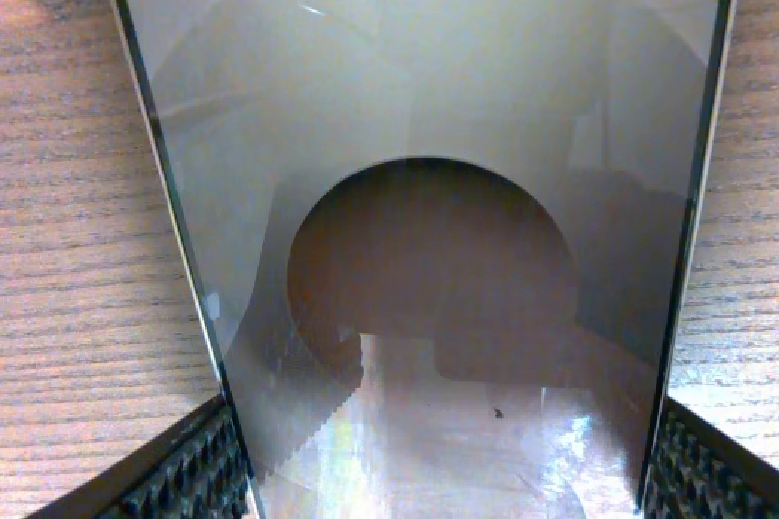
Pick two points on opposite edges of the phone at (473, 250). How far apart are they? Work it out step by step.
Actual size ≈ 7.9 cm
Endpoints: (183, 250), (692, 250)
Apparent size = 692 - 183 = 509 px
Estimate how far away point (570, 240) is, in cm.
7.3
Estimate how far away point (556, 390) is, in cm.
8.3
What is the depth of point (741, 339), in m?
0.09
